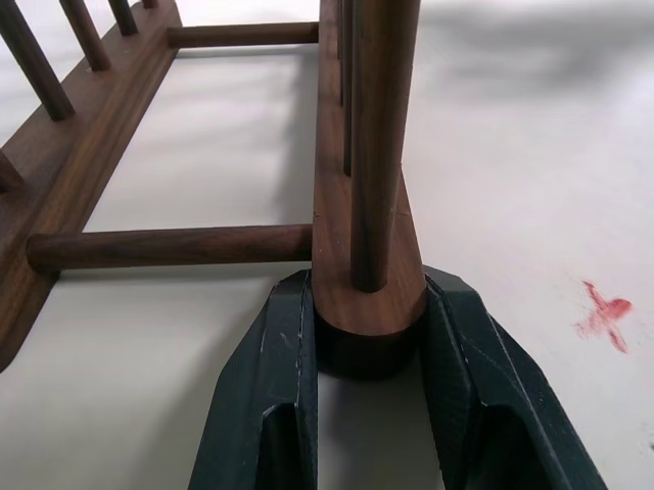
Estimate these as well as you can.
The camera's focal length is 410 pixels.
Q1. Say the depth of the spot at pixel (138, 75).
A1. 0.162 m.

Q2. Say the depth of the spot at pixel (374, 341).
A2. 0.076 m.

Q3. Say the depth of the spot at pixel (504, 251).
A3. 0.110 m.

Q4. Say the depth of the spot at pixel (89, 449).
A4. 0.079 m.

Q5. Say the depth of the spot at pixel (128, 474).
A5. 0.076 m.

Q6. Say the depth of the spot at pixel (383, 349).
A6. 0.078 m.

